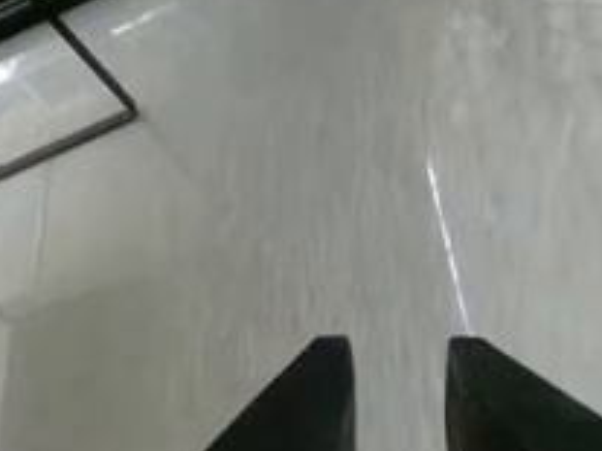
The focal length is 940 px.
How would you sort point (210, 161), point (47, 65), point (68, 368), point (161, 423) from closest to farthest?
point (161, 423) < point (68, 368) < point (210, 161) < point (47, 65)

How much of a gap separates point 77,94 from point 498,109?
294 millimetres

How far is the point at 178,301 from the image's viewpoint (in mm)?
470

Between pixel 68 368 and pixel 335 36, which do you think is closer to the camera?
pixel 68 368

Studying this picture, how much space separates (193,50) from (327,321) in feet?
0.771

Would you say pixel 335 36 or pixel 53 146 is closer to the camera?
pixel 335 36

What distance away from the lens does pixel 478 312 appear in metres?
0.389

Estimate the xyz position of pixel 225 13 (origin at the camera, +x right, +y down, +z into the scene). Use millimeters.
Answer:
(-47, -134, 593)

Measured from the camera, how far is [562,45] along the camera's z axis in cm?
45.2

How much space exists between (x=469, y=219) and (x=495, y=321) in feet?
0.180

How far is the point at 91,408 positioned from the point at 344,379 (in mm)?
384

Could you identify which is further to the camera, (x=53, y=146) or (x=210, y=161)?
(x=53, y=146)

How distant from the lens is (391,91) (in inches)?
19.18

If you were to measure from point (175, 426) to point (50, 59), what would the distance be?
0.328 meters

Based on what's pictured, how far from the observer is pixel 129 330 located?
47.4cm

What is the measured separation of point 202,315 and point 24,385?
10.5cm

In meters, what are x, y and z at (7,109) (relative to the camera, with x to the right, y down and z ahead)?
(-0.200, -0.079, 0.642)

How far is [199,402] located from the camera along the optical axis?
0.427m

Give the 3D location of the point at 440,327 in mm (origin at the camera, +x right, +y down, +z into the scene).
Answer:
(58, 42, 393)

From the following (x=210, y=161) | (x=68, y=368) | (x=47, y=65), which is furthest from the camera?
(x=47, y=65)

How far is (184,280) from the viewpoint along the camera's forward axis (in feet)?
1.565

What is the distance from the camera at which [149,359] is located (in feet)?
1.496

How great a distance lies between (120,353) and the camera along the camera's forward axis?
468 mm
